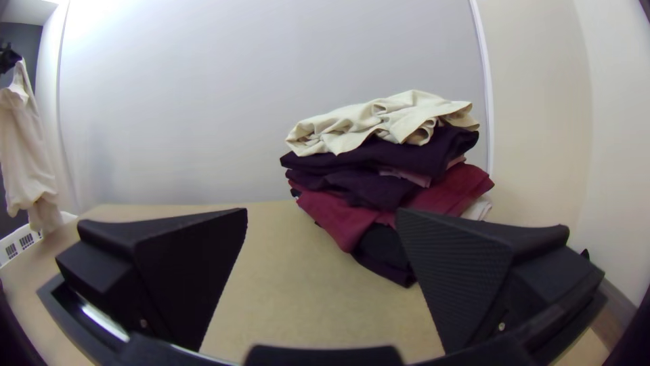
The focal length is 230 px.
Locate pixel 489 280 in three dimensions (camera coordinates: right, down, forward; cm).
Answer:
(4.3, 3.3, 4.3)

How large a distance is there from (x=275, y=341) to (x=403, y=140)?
0.26 metres

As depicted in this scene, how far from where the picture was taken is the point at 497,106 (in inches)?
22.78

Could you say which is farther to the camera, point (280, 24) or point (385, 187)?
point (280, 24)

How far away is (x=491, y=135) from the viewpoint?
606 millimetres

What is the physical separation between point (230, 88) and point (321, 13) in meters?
0.32

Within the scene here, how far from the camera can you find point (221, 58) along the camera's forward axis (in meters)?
0.57

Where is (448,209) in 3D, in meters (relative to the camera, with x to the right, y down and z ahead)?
(0.141, 0.062, 0.235)

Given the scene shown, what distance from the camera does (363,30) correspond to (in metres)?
0.56

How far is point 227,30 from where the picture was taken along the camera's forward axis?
0.55 metres

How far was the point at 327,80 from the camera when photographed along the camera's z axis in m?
0.58

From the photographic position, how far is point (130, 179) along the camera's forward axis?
0.64 m

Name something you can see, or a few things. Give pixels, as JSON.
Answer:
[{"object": "shirt", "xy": [26, 146]}]

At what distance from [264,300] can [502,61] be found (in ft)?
2.85

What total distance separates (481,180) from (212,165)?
65.4 cm

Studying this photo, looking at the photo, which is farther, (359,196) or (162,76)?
(162,76)

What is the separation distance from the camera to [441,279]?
0.07 metres
